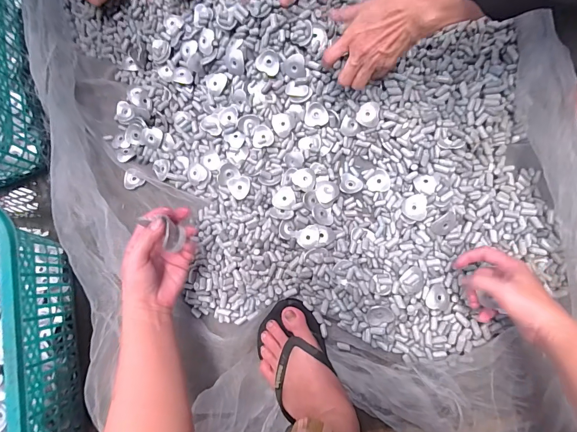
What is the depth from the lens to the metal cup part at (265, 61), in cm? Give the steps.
Edges: (269, 49), (269, 76)
Physical span parallel to the image plane ≈ 4.1 cm
Span in pixels = 76 − 49 = 27 px
Focal length ≈ 340 px
Distance = focal length × physical span / span in pixels = 340 × 4.1 / 27 = 51.6 cm
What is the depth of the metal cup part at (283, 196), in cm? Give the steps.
Edges: (272, 198), (295, 198)
Physical span parallel to the image plane ≈ 3.6 cm
Span in pixels = 295 − 272 = 23 px
Distance = focal length × physical span / span in pixels = 340 × 3.6 / 23 = 53.2 cm
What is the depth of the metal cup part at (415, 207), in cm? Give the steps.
Edges: (416, 194), (416, 221)
Physical span parallel to the image plane ≈ 3.8 cm
Span in pixels = 221 − 194 = 27 px
Distance = focal length × physical span / span in pixels = 340 × 3.8 / 27 = 47.9 cm
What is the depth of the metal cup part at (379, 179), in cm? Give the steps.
Edges: (366, 182), (390, 182)
Physical span parallel to the image plane ≈ 3.7 cm
Span in pixels = 390 − 366 = 24 px
Distance = focal length × physical span / span in pixels = 340 × 3.7 / 24 = 52.4 cm
